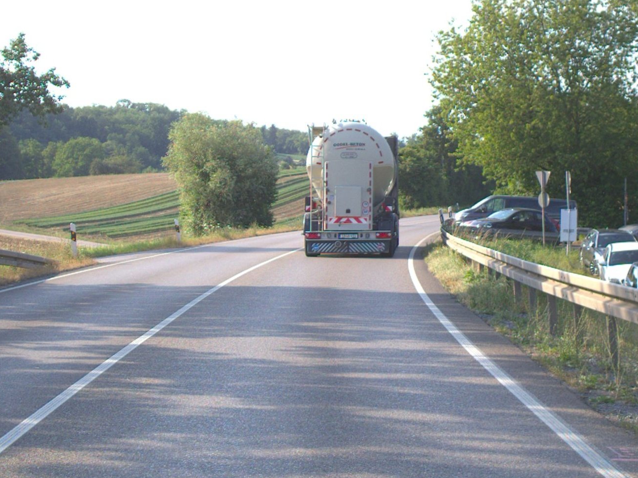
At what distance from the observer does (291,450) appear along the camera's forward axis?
33.3 feet

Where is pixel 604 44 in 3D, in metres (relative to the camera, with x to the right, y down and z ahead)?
(13.39, -9.07, 79.47)

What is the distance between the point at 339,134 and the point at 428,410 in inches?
1364

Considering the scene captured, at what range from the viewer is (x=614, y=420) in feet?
38.9

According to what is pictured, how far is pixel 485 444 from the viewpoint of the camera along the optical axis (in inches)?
418

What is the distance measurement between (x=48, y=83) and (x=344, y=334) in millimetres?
42783

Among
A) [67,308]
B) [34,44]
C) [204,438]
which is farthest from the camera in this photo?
[34,44]

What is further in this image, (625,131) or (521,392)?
(625,131)

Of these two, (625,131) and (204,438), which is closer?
(204,438)

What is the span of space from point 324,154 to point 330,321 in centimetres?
2618

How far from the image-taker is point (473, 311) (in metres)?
23.2

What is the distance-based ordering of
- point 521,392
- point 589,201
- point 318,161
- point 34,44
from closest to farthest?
point 521,392 < point 318,161 < point 34,44 < point 589,201

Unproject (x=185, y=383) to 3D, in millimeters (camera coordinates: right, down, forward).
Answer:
(-1117, 1207, 14144)

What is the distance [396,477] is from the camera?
919 centimetres

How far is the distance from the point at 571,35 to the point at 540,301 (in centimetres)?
5493

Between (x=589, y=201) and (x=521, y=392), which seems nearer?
(x=521, y=392)

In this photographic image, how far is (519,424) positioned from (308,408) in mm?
1642

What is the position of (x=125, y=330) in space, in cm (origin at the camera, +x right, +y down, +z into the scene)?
(-227, 107, 1975)

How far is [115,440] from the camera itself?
1076cm

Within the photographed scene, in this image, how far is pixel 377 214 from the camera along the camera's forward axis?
46.3 meters

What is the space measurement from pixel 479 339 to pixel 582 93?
5966 cm

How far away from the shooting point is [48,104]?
59.9 meters

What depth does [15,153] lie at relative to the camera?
59.9 m
